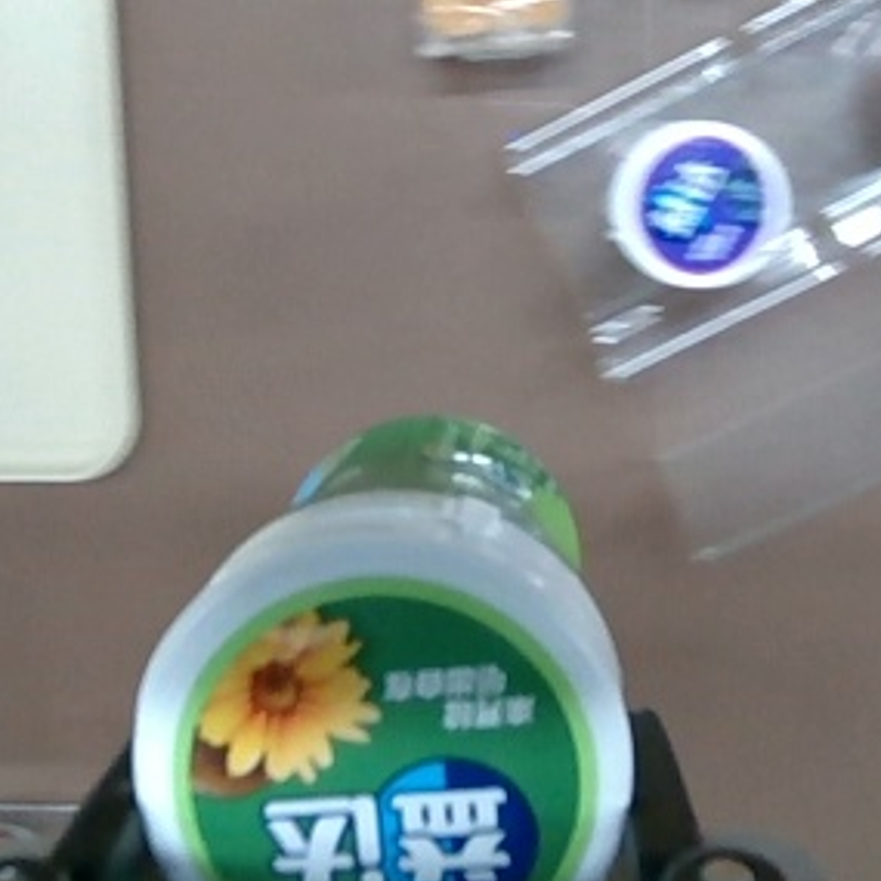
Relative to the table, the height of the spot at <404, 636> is 0.448 m.
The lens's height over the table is 0.565 m.
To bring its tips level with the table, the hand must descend 0.420 m.
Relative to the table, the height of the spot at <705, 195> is 0.173 m.
